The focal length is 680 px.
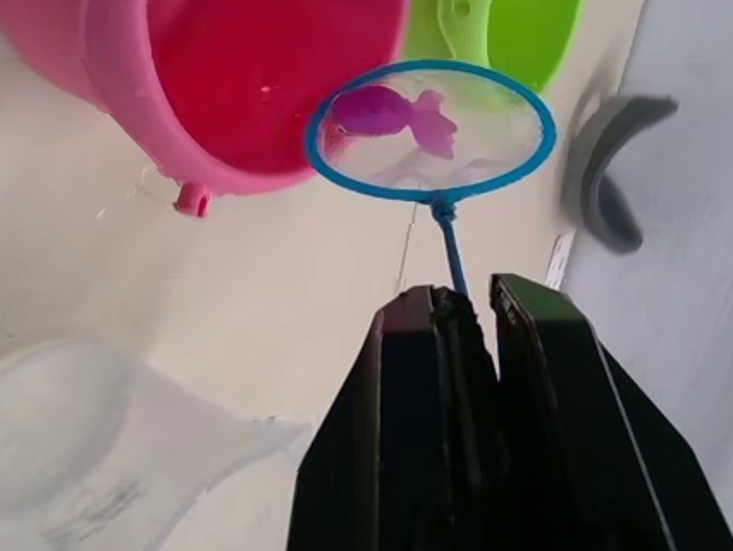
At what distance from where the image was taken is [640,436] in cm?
6.4

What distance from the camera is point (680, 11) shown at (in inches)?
25.71

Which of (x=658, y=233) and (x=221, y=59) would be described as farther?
(x=658, y=233)

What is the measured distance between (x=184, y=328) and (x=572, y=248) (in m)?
0.563

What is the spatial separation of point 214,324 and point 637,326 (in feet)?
1.887

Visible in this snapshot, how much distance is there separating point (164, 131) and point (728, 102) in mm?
655

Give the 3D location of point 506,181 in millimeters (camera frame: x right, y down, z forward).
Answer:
(39, -26, 186)

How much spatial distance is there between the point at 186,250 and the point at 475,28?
6.46 inches

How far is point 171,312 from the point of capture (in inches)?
12.94

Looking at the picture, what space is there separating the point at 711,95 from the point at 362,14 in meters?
0.574

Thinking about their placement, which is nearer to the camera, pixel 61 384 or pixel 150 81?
pixel 150 81

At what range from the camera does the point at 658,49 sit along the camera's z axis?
2.210ft

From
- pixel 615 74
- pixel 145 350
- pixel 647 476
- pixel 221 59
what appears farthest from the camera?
pixel 615 74

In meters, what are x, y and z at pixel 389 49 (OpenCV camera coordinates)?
(0.008, -0.074, 0.218)

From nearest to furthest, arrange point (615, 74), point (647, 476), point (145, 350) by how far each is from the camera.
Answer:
1. point (647, 476)
2. point (145, 350)
3. point (615, 74)

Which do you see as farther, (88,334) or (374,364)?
(88,334)

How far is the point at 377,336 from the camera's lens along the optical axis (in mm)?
75

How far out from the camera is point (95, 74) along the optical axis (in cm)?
16.5

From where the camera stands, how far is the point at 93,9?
0.154 m

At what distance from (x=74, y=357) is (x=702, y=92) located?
63.8 cm

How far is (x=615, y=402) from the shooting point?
6.4 centimetres

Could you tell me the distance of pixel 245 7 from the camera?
23.3 cm

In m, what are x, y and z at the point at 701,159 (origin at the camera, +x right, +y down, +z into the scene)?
(0.354, -0.123, 0.679)
